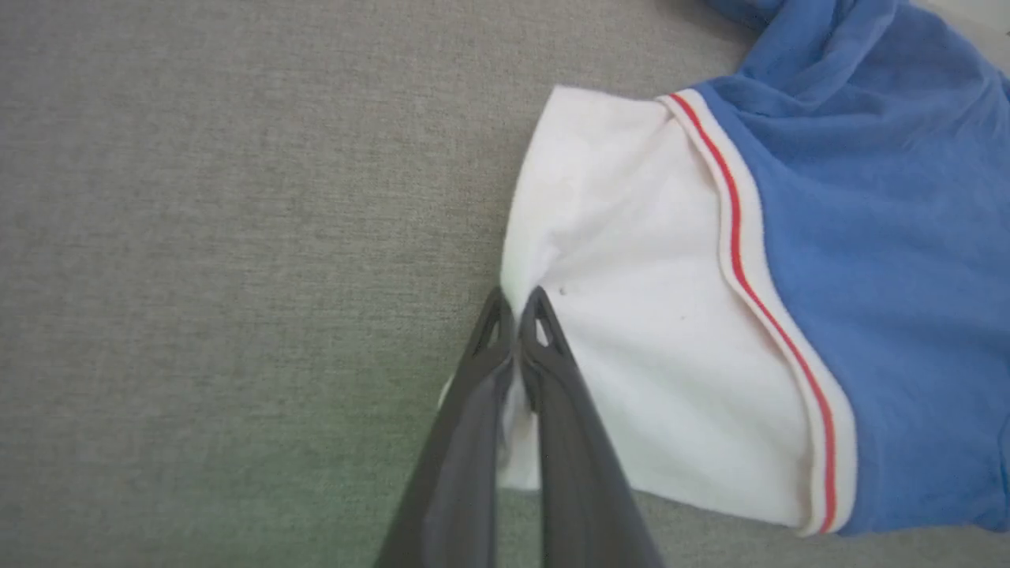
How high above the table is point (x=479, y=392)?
4.4 cm
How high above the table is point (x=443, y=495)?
5.5 cm
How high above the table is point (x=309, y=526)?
0.0 cm
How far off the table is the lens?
11.8 cm
